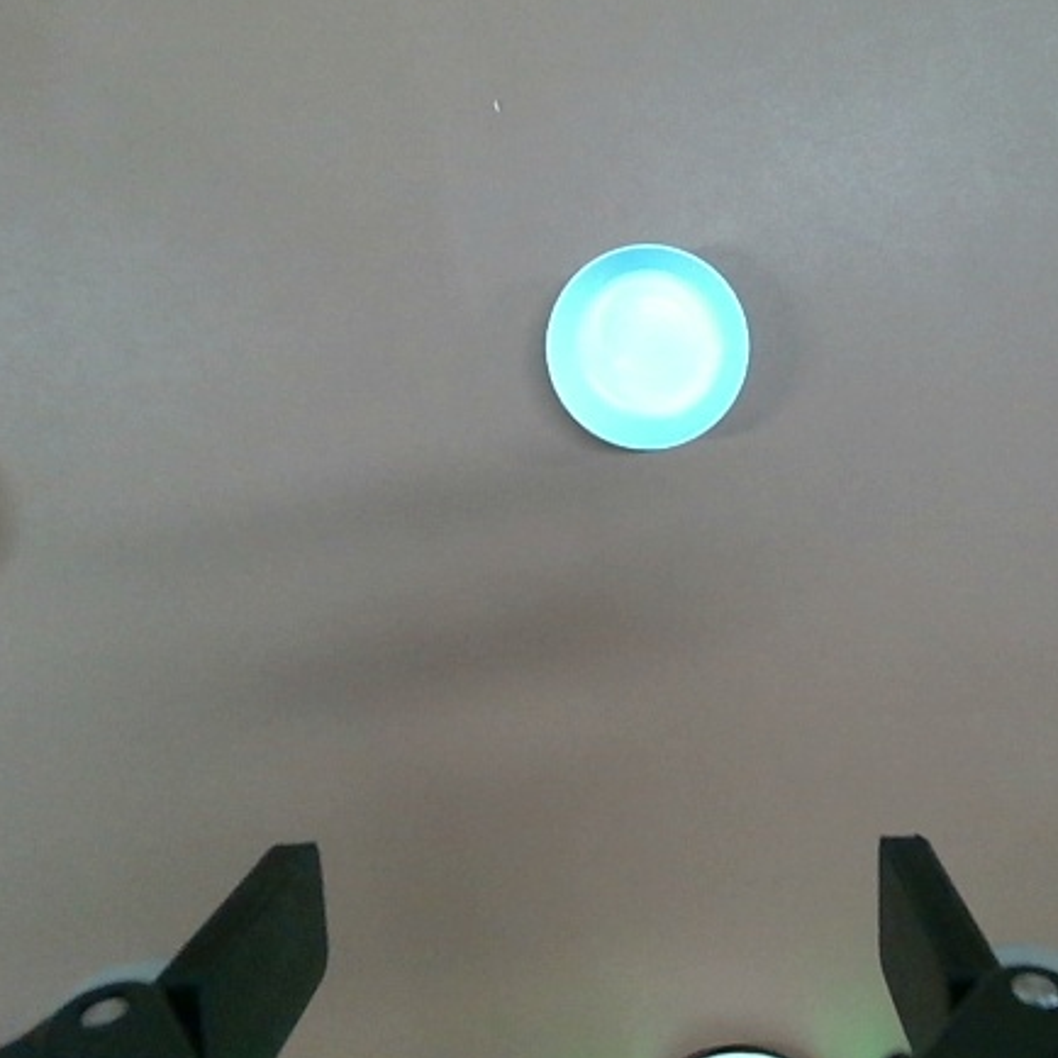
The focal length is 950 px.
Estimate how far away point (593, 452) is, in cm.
61.3
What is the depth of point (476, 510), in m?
0.62
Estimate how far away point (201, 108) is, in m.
0.57
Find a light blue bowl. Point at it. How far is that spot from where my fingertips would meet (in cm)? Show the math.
Where the fingertips would meet: pixel (602, 854), depth ≈ 16.4 cm
Light blue bowl: pixel (649, 335), depth ≈ 58.4 cm
Ahead = object depth − fingertip depth = 58.4 − 16.4 = 42.0 cm
Right of the fingertips ≈ 0.2 cm
Down from the fingertips ≈ -16.8 cm
Distance = √(ahead² + right² + down²) = √(42.0² + 0.2² + (-16.8)²) = 45.2 cm
